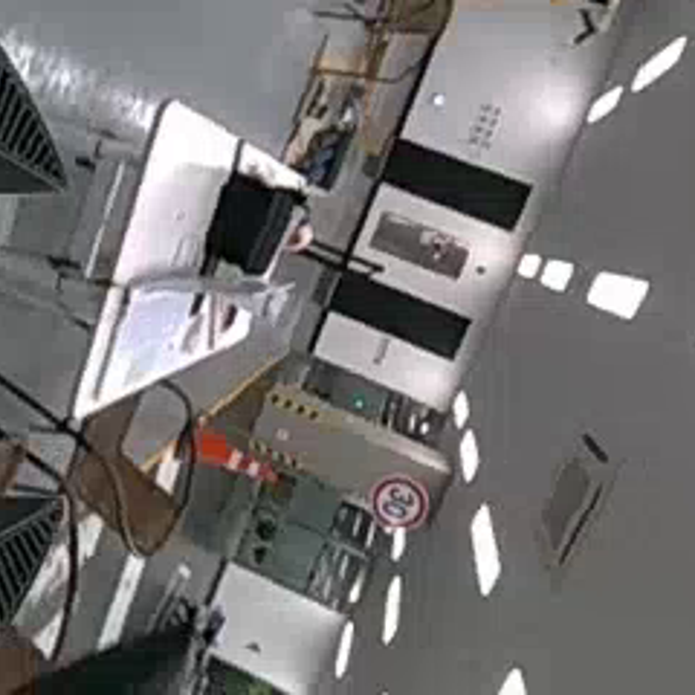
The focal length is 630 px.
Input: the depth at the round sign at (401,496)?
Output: about 5168 millimeters
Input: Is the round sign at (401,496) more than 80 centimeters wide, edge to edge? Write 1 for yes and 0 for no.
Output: 0
